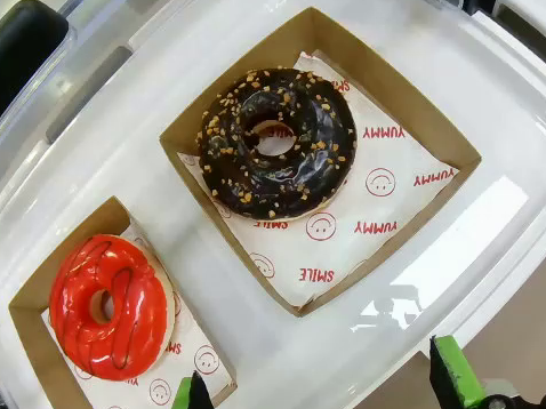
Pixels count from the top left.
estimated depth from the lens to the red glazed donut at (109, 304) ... 24.9 centimetres
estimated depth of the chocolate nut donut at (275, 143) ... 24.9 centimetres
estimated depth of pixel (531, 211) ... 21.0 centimetres
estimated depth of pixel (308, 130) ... 22.1 centimetres
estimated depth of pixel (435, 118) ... 21.7 centimetres
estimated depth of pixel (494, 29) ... 21.9 centimetres
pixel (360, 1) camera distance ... 25.4 centimetres
